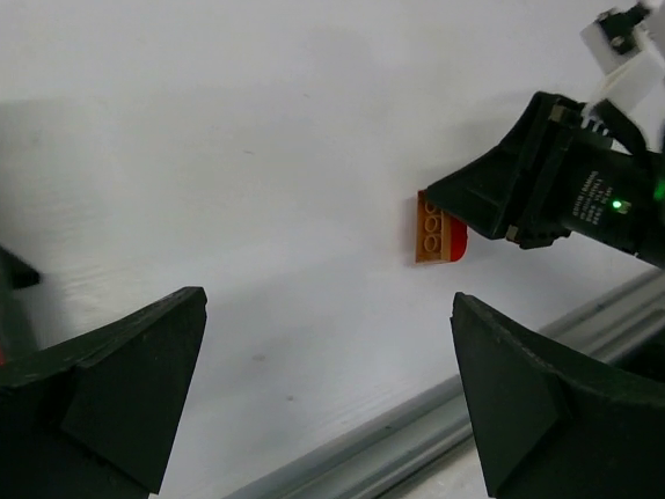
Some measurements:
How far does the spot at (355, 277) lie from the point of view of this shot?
approx. 387mm
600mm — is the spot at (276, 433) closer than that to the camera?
yes
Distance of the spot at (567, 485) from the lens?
approx. 72mm
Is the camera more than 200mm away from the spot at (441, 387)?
yes
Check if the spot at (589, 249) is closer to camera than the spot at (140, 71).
no
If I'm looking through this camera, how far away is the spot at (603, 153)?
approx. 277mm
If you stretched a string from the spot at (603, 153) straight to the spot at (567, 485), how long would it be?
approx. 262mm
